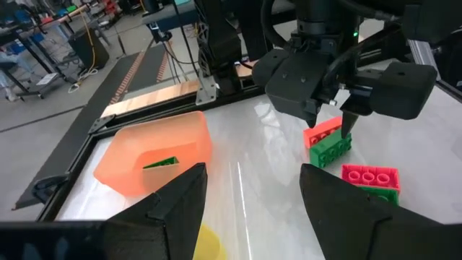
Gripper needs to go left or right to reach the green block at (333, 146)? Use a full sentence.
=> The side of the gripper that the green block at (333, 146) is on is the right.
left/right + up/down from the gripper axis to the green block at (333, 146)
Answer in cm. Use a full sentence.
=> To line the gripper up with the green block at (333, 146) in its own frame, it should move 12.8 cm to the right and 7.4 cm down.
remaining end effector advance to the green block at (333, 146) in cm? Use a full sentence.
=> The axial distance from the jaws to the green block at (333, 146) is 20.0 cm.
